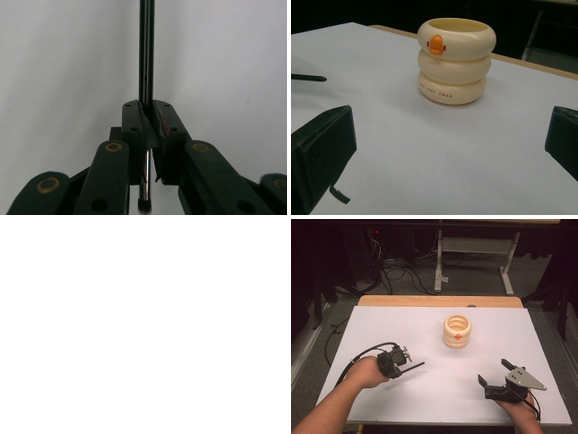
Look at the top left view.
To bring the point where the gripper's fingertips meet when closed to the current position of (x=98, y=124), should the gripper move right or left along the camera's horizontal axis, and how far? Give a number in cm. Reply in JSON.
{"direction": "left", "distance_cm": 3.3}

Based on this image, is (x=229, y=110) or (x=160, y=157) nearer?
(x=160, y=157)

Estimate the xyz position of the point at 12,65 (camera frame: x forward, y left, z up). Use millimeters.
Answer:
(133, 96, 30)

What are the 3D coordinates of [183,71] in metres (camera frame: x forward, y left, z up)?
(0.132, -0.026, 0.024)

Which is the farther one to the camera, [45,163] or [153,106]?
[45,163]

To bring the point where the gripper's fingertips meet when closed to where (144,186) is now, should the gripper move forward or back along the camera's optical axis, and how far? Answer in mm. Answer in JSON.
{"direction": "back", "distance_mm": 25}

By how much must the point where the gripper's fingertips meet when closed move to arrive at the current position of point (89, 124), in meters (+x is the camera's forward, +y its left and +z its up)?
(0.024, 0.039, -0.006)

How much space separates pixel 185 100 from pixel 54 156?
0.104m

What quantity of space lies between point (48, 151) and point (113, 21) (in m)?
0.106

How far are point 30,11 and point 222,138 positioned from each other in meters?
0.159

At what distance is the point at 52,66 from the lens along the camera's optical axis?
13.2cm

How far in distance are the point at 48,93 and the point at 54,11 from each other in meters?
0.057

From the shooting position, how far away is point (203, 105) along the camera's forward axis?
135 millimetres

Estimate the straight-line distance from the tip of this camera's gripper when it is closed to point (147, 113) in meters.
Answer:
0.017

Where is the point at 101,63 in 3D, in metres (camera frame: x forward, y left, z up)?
(0.132, 0.029, 0.031)

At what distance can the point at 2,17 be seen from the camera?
5.05 inches

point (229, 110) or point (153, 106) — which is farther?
point (229, 110)

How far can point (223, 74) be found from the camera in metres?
0.132

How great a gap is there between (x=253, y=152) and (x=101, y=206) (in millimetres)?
124

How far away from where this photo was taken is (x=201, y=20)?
0.419 feet

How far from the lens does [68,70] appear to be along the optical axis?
13.3 centimetres

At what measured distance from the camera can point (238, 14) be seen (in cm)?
12.7

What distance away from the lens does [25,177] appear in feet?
0.472

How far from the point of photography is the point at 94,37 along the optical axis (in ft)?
0.425

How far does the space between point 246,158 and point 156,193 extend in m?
0.068
